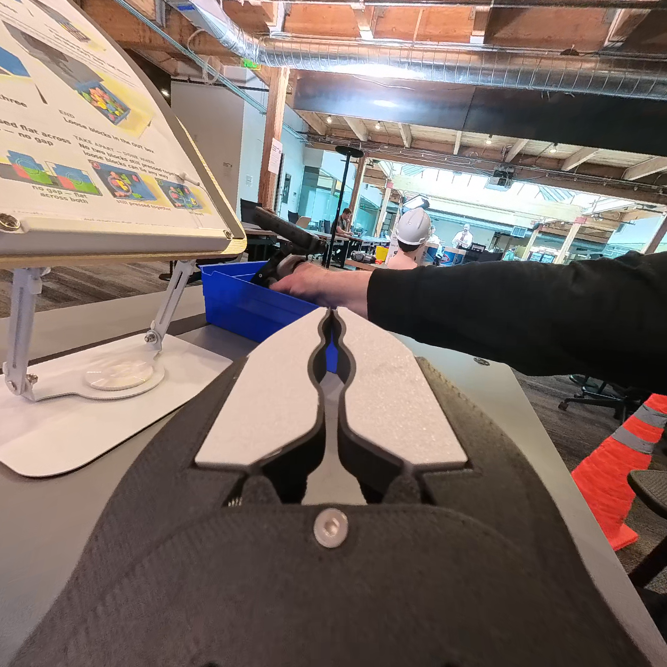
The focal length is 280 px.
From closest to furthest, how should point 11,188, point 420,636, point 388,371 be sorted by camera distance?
1. point 420,636
2. point 388,371
3. point 11,188

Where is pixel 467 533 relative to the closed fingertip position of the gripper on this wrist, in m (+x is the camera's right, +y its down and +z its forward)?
(0.023, 0.045, -0.094)

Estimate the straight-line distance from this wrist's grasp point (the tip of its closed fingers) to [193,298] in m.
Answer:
0.565

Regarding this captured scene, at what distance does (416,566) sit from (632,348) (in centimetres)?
35.7

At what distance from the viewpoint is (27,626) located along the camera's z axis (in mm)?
141

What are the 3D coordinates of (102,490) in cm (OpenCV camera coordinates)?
(-17.2, 11.7, 20.8)

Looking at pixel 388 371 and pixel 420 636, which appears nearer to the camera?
pixel 420 636

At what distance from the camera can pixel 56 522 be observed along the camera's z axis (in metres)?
0.184

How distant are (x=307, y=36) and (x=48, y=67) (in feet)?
14.530

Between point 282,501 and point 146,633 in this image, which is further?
point 282,501

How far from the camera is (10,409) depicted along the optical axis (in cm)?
25.2

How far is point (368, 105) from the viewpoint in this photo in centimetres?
377.0

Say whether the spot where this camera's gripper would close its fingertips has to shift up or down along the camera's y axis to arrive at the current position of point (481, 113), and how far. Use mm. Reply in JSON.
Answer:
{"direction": "up", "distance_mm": 2627}

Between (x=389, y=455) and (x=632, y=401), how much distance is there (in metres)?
3.131

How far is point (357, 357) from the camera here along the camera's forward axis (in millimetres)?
95

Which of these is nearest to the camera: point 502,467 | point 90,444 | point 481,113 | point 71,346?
point 502,467

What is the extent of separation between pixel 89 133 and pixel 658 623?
62.1 centimetres

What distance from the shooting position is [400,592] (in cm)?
4.2

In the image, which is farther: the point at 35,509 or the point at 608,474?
the point at 608,474

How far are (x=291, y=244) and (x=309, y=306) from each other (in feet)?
0.371

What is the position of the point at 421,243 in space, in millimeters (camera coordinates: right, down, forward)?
(546, -557, 1728)

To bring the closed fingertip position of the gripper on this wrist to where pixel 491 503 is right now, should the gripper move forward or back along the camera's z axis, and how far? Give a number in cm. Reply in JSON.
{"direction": "back", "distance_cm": 8.7}

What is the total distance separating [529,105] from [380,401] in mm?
4601

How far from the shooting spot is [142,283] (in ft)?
9.321

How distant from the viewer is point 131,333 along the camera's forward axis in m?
0.423

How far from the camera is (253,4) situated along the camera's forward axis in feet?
10.561

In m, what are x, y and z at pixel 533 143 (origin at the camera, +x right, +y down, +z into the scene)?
(3.349, -3.192, 4.696)
